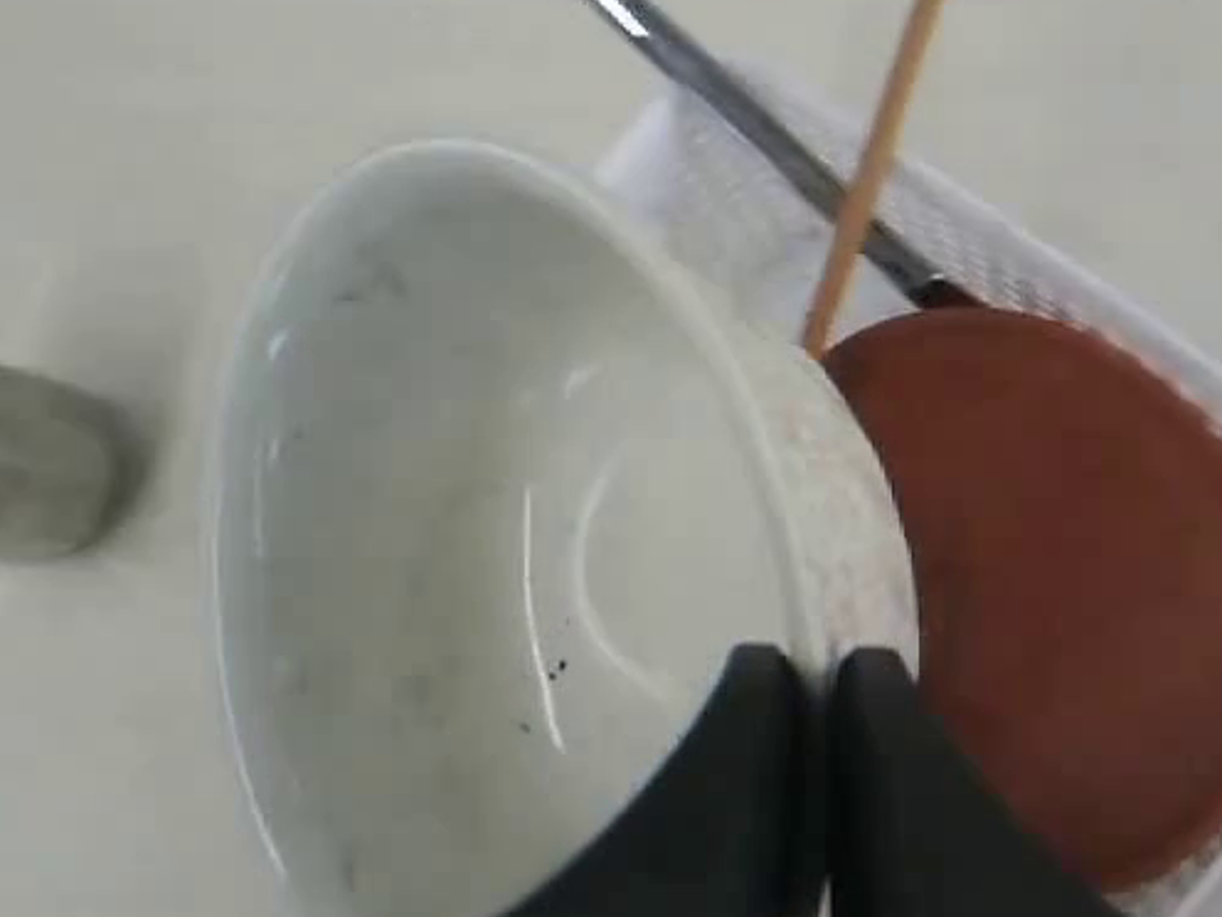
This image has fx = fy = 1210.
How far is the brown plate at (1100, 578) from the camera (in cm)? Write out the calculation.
Actual size ~ 13.3 cm
Opposite edges: (1008, 314), (1171, 867)
Size in the image = sqrt((1171 - 1008)**2 + (867 - 314)**2) = 577 px
Depth = focal length * actual size / size in the image = 1210 * 13.3 / 577 = 27.9 cm
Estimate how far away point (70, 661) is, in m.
0.418
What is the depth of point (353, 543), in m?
0.195
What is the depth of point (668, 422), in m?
0.191
